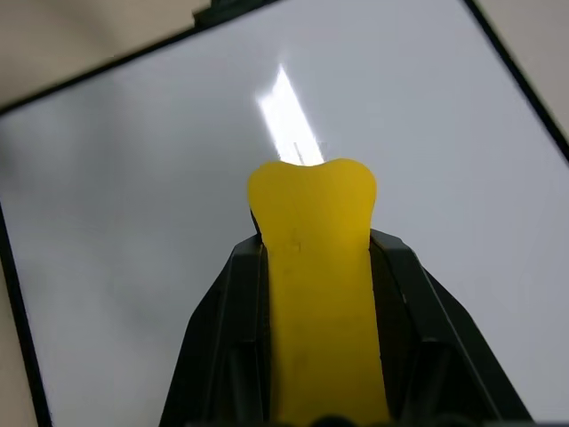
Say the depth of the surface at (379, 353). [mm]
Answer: 78 mm.
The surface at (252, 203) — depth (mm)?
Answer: 90 mm.
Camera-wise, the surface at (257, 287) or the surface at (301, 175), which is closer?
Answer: The surface at (257, 287).
